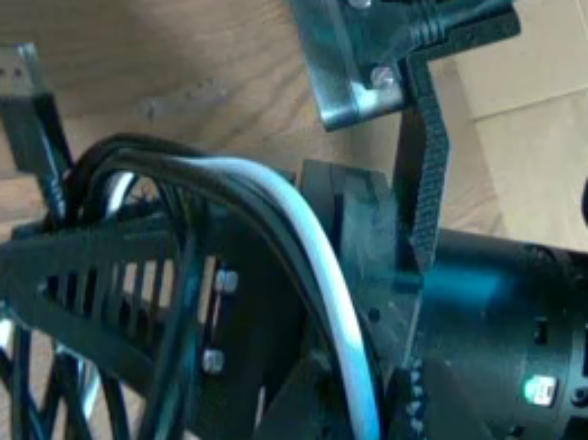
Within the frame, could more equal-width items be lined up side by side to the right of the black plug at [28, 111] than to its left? yes
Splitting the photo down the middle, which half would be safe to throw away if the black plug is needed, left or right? right
